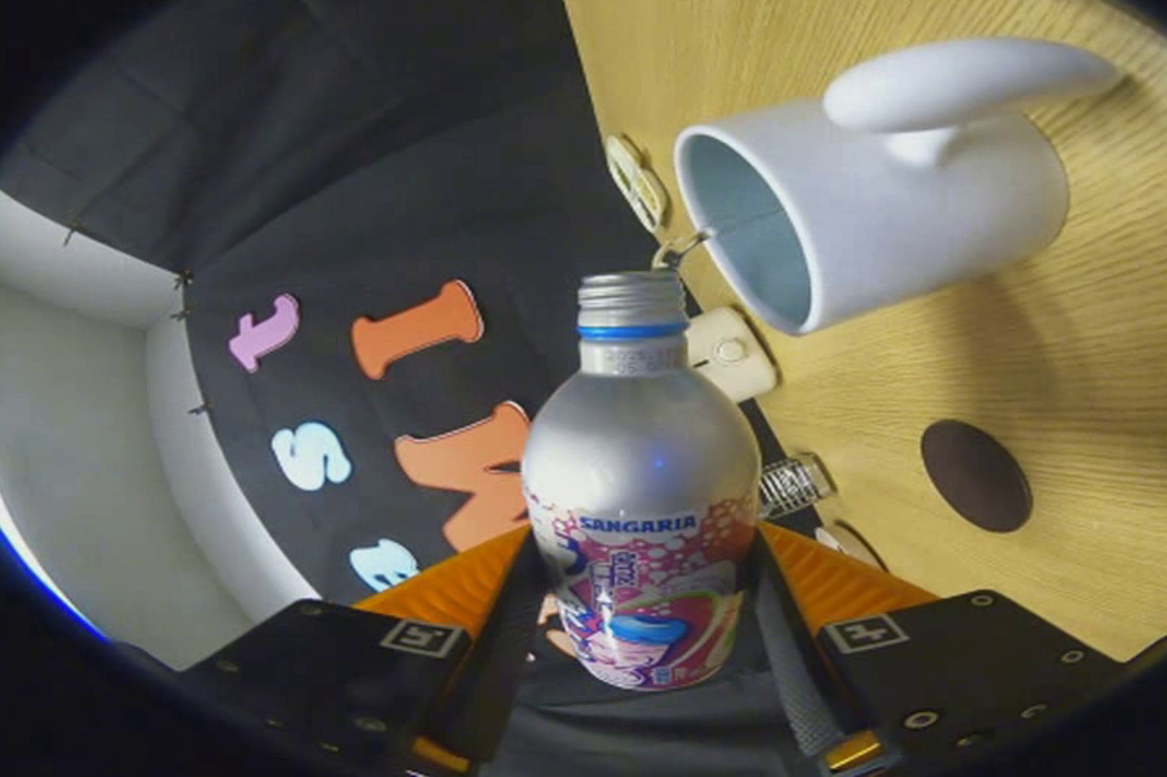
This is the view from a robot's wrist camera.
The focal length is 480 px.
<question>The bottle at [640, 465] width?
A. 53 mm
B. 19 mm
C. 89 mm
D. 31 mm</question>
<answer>A</answer>
